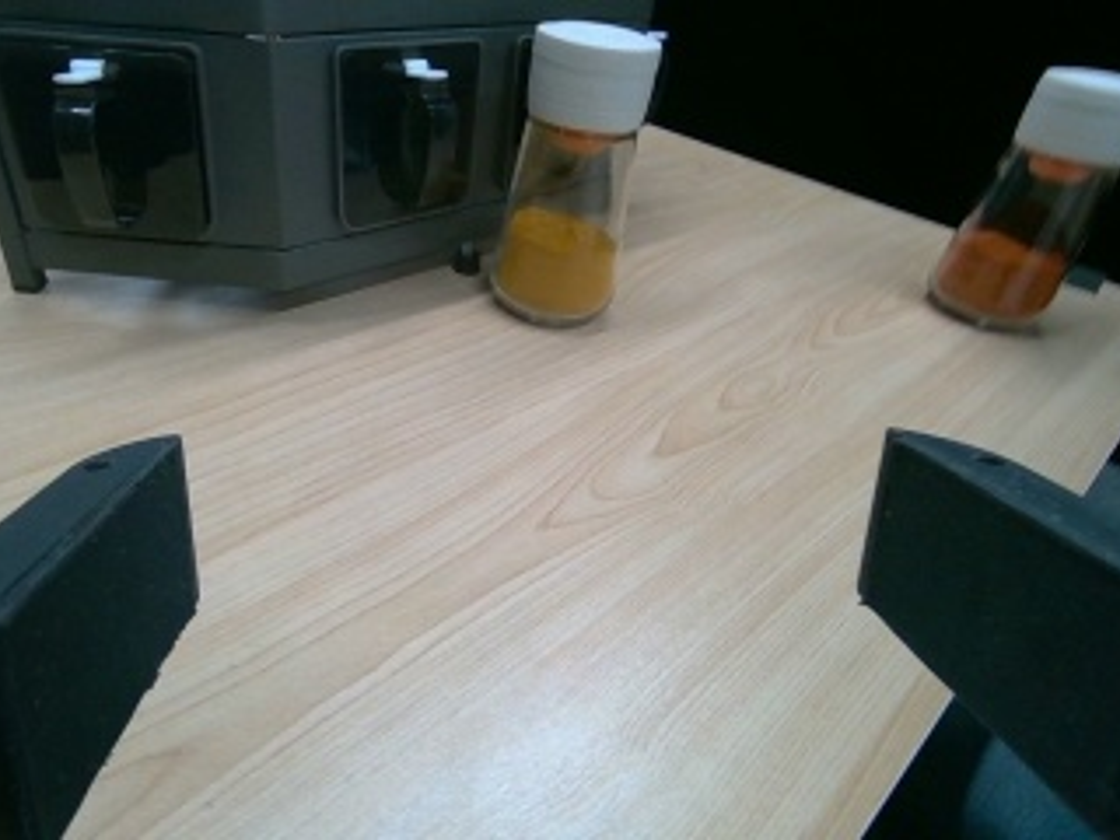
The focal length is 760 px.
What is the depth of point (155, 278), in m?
0.386
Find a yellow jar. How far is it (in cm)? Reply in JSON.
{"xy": [575, 173], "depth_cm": 37.1}
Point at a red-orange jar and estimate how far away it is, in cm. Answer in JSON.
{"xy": [1051, 197], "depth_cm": 42.6}
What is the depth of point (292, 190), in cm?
35.8
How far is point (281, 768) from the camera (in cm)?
19.9
